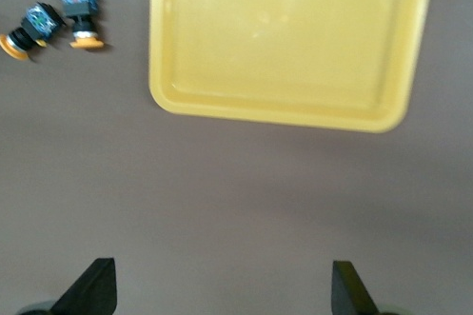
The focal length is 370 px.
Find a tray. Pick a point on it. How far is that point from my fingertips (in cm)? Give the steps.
Where the fingertips would meet: at (227, 268), depth ≈ 16.4 cm
Tray: at (292, 115), depth ≈ 48.9 cm
Ahead = object depth - fingertip depth = 48.9 - 16.4 = 32.5 cm
Right of the fingertips ≈ 6.5 cm
Down from the fingertips ≈ -8.5 cm
Straight-line distance = √(ahead² + right² + down²) = √(32.5² + 6.5² + (-8.5)²) = 34.2 cm
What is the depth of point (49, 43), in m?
0.50
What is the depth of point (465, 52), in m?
0.48
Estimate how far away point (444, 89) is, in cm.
49.4
